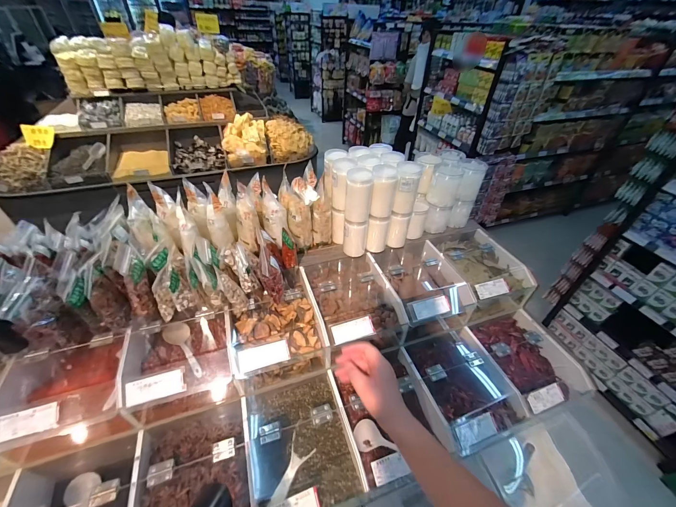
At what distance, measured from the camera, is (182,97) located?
7.799 ft

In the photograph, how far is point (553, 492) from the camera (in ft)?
2.582

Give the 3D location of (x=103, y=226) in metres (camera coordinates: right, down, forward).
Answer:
(-0.538, -0.061, 0.659)

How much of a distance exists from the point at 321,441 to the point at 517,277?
666 mm

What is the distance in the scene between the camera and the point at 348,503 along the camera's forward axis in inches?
20.61

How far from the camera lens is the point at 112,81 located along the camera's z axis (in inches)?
83.60

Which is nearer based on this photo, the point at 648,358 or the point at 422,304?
the point at 422,304

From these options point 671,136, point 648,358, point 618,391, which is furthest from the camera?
point 618,391

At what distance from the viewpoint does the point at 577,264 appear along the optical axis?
1.643 metres

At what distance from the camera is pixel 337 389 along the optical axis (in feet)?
2.129

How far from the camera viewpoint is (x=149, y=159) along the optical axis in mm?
2172

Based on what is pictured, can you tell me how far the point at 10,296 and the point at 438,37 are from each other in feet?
9.264

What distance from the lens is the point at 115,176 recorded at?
2.098m

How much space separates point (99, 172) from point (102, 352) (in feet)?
6.437

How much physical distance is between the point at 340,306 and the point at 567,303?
5.683 ft

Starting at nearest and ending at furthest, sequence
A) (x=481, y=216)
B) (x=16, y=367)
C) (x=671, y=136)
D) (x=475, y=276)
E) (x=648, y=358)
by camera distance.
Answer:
1. (x=16, y=367)
2. (x=475, y=276)
3. (x=671, y=136)
4. (x=648, y=358)
5. (x=481, y=216)

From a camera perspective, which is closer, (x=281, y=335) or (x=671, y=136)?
(x=281, y=335)

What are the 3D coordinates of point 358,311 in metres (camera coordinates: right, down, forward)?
(0.050, 0.144, 0.707)

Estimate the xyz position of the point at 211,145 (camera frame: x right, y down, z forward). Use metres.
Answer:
(-1.028, -0.880, 2.341)

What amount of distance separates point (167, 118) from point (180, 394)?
7.912ft

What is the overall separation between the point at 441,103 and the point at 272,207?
2240 millimetres

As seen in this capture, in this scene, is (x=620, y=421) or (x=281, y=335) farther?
(x=620, y=421)

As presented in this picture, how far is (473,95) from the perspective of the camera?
206.4 centimetres
